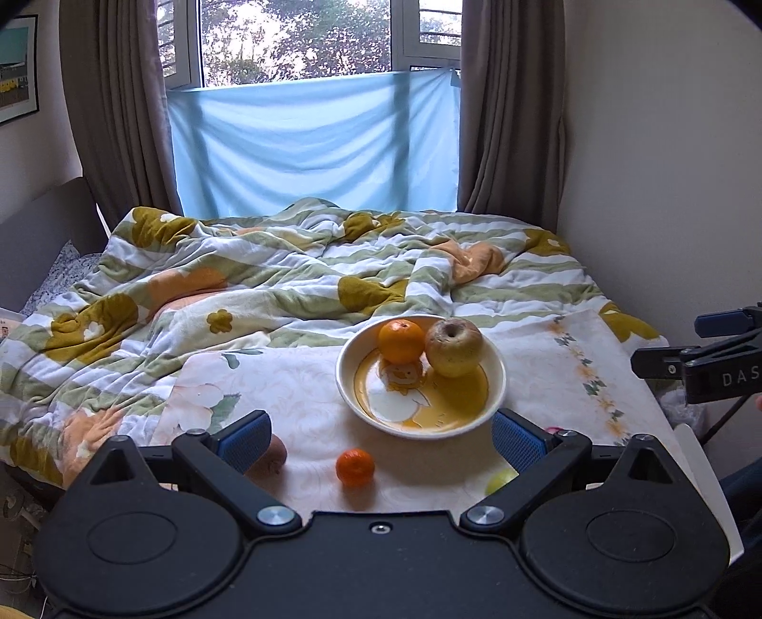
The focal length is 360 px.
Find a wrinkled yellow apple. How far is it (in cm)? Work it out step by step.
Position in the image: (454, 348)
Edge pixels: (454, 318), (454, 377)
Span in pixels = 377 - 318 = 59 px
Physical span: about 6.9 cm
Depth = focal length * physical span / span in pixels = 360 * 6.9 / 59 = 42.1 cm
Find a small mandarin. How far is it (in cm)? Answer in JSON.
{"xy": [355, 467], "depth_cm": 30.9}
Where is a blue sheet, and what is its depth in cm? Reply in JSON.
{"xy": [315, 143], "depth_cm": 137.1}
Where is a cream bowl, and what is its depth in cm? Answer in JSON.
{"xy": [496, 381], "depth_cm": 39.7}
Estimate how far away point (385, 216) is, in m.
1.32
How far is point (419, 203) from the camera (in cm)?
158.1
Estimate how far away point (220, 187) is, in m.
1.43
